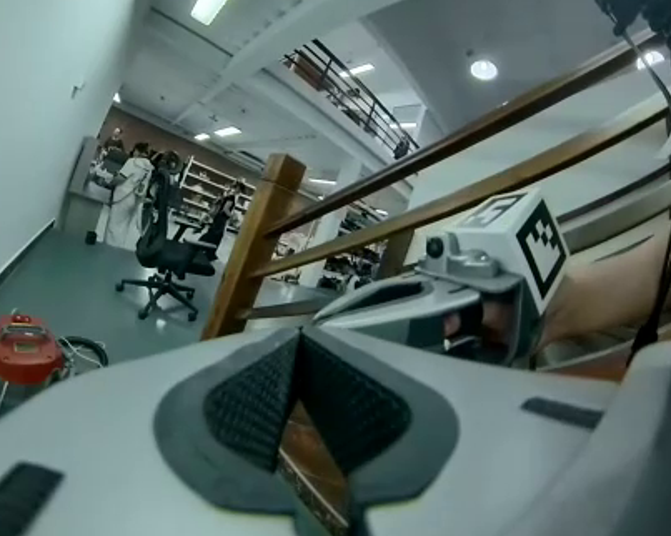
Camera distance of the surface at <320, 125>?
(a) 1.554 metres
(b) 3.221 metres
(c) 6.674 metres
b
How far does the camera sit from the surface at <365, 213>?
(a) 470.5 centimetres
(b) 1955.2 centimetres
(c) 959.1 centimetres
a
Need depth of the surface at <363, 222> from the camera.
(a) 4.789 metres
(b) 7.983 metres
a
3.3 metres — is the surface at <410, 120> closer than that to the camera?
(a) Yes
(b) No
b
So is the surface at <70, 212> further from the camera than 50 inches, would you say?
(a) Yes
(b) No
a
